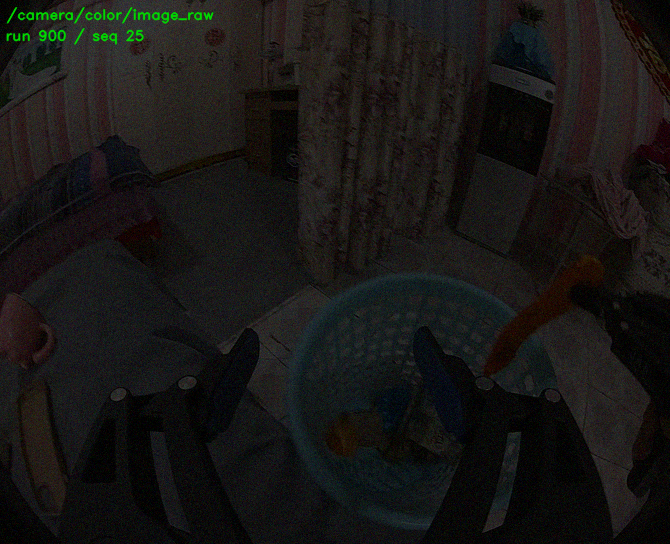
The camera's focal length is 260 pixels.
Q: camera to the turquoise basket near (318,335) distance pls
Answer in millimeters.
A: 221 mm
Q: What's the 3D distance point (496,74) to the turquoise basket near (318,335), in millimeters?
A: 1399 mm
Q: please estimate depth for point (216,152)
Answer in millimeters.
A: 2295 mm
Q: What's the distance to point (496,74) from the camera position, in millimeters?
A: 803 mm
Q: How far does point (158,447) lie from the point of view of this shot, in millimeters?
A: 121 mm
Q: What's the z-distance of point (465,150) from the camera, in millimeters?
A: 1305 mm
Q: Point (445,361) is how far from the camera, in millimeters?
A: 86 mm
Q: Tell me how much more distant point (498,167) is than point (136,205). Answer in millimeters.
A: 210 mm
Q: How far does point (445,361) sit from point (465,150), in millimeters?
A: 1607 mm
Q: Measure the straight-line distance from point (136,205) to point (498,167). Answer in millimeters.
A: 1681 mm
